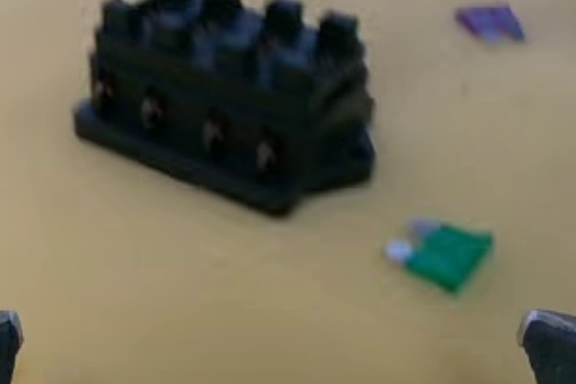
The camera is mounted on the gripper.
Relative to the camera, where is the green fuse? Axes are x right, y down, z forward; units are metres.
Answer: (0.058, -0.003, 0.168)
